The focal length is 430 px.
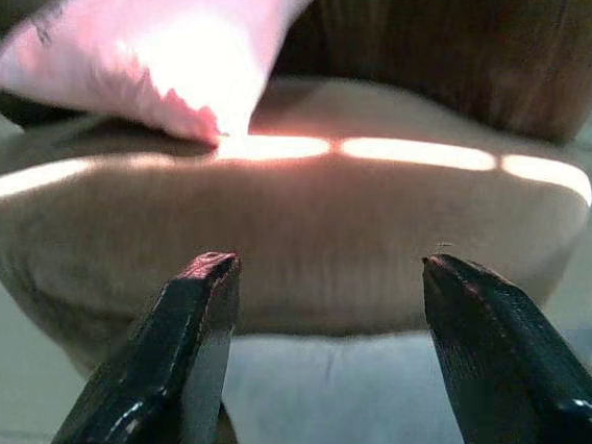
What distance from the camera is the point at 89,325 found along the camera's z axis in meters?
0.389

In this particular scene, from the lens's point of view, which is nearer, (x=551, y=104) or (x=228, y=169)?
(x=228, y=169)

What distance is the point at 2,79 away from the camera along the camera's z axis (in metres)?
0.436

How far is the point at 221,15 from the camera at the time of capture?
1.501 ft

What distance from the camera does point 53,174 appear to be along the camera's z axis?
1.460ft

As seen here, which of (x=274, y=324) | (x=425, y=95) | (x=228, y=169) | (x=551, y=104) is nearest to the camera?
(x=274, y=324)

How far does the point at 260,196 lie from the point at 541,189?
0.962 feet

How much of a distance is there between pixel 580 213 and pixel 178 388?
497 mm

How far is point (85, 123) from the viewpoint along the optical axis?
1.696 ft

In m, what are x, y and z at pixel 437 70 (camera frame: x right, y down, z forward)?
(0.204, -0.219, 0.613)

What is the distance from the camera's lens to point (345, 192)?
0.400 meters

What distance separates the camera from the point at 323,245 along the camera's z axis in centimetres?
36.2

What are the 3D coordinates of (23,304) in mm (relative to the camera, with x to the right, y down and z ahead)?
(-278, 85, 431)

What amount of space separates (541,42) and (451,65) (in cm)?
12.7

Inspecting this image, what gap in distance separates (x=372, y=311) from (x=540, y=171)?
0.266 metres

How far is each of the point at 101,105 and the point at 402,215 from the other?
0.326 m

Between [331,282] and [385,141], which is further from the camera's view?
[385,141]

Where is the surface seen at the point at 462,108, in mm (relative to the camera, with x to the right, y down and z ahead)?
(231, -157, 590)

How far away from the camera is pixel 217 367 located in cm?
7.8

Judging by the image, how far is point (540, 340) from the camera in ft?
0.210

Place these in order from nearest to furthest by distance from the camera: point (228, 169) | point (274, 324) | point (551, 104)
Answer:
point (274, 324) < point (228, 169) < point (551, 104)

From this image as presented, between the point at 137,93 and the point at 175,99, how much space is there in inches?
1.54

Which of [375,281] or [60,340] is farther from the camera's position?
[60,340]
